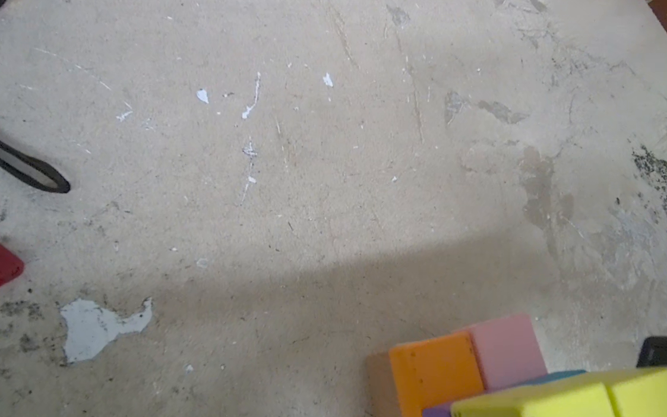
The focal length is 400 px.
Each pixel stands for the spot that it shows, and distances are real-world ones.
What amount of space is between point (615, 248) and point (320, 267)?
20.6 centimetres

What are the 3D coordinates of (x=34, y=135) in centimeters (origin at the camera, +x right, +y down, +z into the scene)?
(-12.3, -2.8, 16.8)

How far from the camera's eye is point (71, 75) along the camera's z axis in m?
0.185

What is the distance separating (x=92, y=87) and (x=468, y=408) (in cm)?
19.5

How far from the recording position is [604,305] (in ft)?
0.776

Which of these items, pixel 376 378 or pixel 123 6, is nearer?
pixel 376 378

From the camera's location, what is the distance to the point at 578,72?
332 mm

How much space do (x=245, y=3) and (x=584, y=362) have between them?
0.881 ft

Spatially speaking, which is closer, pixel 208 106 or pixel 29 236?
pixel 29 236

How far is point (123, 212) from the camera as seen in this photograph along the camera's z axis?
0.167 metres

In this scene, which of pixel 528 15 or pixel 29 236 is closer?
pixel 29 236

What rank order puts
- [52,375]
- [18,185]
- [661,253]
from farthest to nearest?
[661,253] > [18,185] > [52,375]

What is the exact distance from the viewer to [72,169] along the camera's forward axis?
0.168m

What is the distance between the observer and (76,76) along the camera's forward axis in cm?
18.5

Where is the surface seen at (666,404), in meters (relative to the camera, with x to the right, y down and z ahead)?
(0.089, 0.049, 0.103)

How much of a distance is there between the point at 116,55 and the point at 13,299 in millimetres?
112

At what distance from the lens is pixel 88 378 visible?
0.458ft

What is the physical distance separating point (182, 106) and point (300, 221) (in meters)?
0.077

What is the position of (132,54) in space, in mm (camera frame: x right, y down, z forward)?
(-97, -69, 200)

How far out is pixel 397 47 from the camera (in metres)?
0.268

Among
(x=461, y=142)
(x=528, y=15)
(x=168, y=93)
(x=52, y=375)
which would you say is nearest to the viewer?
(x=52, y=375)

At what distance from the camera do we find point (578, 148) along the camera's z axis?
0.952 feet

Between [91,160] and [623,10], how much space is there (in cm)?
48.9
